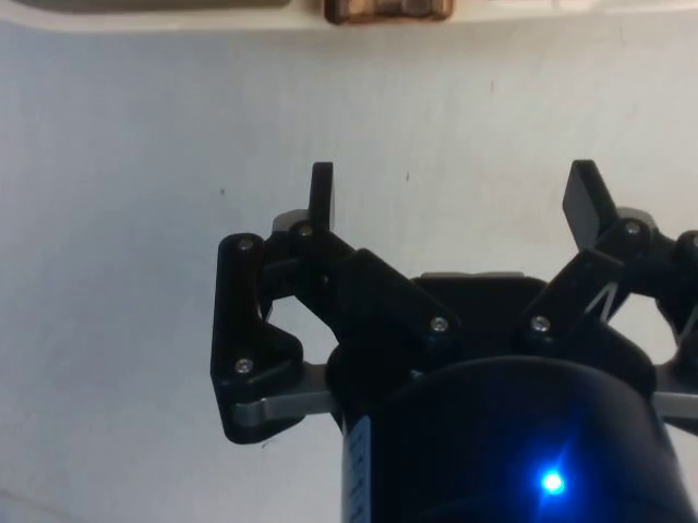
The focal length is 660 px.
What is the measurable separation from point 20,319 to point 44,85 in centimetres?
17.4

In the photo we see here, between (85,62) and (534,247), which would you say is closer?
(85,62)

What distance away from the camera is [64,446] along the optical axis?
53.5 cm

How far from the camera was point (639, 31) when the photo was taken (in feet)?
1.221

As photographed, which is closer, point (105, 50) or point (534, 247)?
point (105, 50)

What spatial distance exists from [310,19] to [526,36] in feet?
0.396

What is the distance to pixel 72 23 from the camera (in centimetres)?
37.1

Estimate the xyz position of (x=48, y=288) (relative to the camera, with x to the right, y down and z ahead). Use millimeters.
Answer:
(-208, 10, 459)

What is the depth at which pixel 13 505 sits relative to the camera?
22.44 inches

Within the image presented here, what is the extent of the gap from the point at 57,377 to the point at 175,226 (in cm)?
16.3

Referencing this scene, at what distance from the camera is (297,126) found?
0.401 metres

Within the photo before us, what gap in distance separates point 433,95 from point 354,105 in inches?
1.83

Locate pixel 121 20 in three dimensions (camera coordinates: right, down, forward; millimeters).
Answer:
(-126, -140, 369)

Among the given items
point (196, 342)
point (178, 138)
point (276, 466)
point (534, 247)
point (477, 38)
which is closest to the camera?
point (477, 38)

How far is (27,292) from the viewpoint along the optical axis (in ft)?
1.512

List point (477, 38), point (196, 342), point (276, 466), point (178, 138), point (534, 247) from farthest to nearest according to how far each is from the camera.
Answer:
point (276, 466), point (196, 342), point (534, 247), point (178, 138), point (477, 38)

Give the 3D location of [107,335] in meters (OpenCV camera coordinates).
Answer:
(-0.175, 0.045, 0.479)

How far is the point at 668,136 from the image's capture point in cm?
40.4

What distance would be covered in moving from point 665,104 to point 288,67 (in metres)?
0.222

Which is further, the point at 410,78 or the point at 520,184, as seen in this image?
the point at 520,184

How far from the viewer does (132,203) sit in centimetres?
42.7

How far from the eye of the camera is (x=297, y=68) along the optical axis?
38.3 cm

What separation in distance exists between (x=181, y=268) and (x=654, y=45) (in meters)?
0.321
